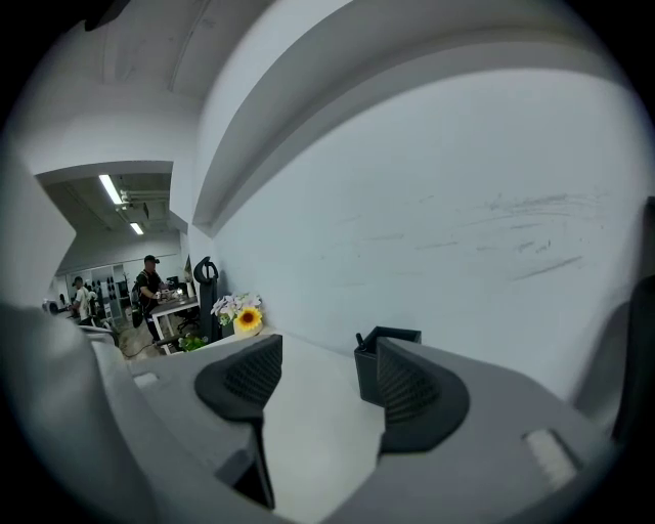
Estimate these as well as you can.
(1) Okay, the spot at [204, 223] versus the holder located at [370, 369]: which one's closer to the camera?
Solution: the holder located at [370, 369]
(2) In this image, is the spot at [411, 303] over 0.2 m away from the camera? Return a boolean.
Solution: true
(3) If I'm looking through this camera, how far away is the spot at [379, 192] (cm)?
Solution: 27.5 cm
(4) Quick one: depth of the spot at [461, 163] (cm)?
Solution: 17.9 cm
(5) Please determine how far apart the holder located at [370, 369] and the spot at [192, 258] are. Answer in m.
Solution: 1.446 m
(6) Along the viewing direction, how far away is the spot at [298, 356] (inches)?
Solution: 15.4 in
